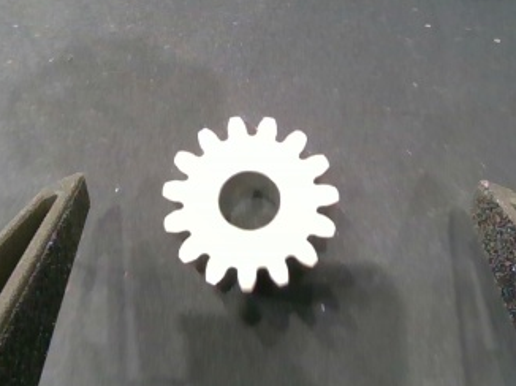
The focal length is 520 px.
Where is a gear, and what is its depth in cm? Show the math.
Position in the image: (249, 168)
Edges: (250, 135), (250, 290)
Apparent span = 290 - 135 = 155 px
Real span ≈ 3.8 cm
Distance = focal length * real span / apparent span = 520 * 3.8 / 155 = 12.7 cm
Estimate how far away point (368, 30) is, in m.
0.16
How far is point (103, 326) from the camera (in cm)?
14.5
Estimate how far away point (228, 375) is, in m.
0.14
